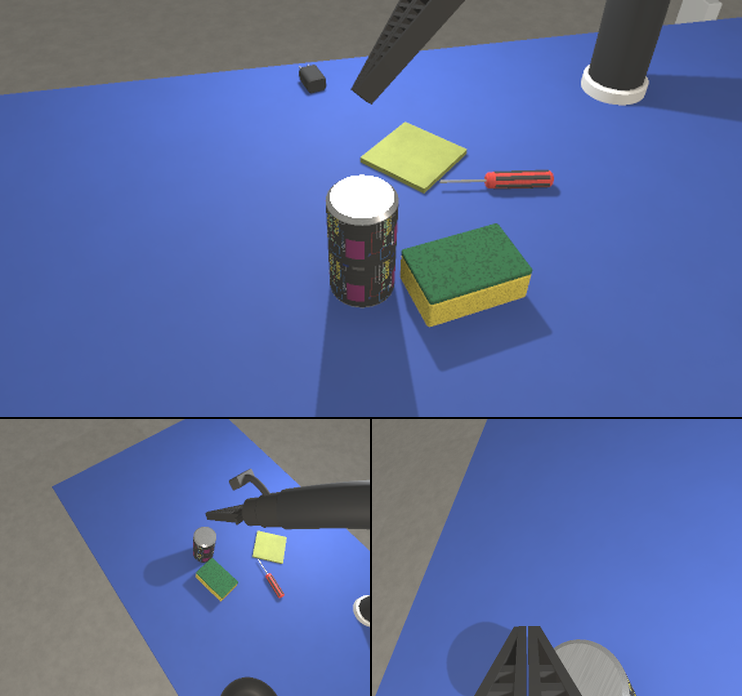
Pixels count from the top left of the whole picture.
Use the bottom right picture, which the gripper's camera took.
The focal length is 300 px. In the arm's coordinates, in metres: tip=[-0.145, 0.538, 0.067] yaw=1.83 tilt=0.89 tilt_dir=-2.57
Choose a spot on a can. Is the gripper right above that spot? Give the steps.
Can: at (600, 681)
Spot straight below the gripper: (580, 686)
Error right in the picture ≈ 0.013 m
Error up in the picture ≈ 0.003 m
Picture right, in the arm's axes = (cos(yaw), sin(yaw)) = (cos(1.83), sin(1.83)) = (-0.256, 0.967)
Picture up, in the arm's axes = (-sin(yaw), cos(yaw)) = (-0.967, -0.256)
Move = error right × picture right + error up × picture up = 0.013 × (-0.256, 0.967) + 0.003 × (-0.967, -0.256) = (-0.006, 0.012) m
New position = tip + move = (-0.145, 0.538) + (-0.006, 0.012) = (-0.151, 0.550) m
Length of the move = √((-0.006)² + 0.012²) = 0.013 m
Lined up (within 0.02 m)? 0.013 < 0.02, so yes
